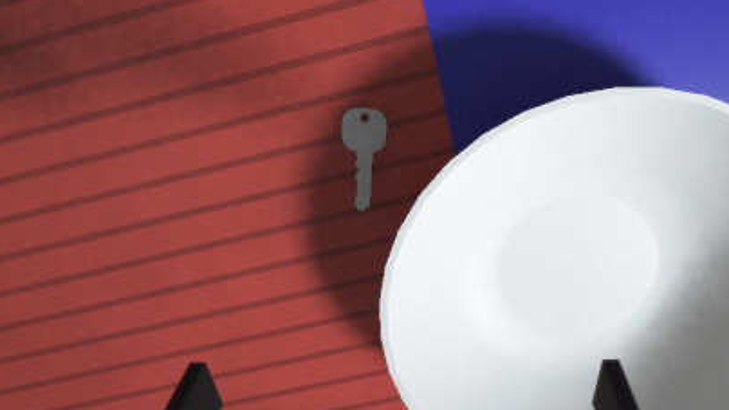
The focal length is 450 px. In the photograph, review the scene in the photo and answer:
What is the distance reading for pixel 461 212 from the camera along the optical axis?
0.191 metres

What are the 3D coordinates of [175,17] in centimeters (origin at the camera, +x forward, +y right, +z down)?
(19.8, -7.8, -8.1)

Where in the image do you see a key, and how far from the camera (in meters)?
(365, 147), 0.201 meters

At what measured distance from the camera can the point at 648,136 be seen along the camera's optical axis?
16.3cm

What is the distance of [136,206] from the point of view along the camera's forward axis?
23.3 centimetres

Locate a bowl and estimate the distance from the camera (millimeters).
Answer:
(614, 270), 203 millimeters

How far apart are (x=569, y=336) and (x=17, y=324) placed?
0.283 m

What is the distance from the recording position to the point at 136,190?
0.230 metres

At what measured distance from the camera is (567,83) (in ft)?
0.590

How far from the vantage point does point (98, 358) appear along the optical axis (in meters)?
0.269

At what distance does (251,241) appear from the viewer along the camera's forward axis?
9.08 inches

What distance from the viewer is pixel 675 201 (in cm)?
18.3

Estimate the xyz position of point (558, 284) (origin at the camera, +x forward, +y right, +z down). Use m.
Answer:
(0.210, 0.096, 0.038)
